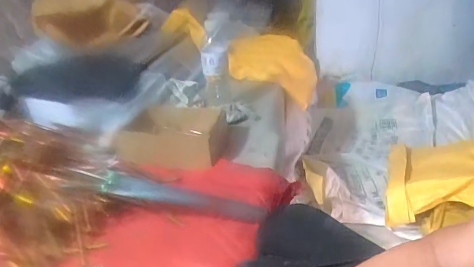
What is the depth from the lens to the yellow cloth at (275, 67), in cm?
133.0
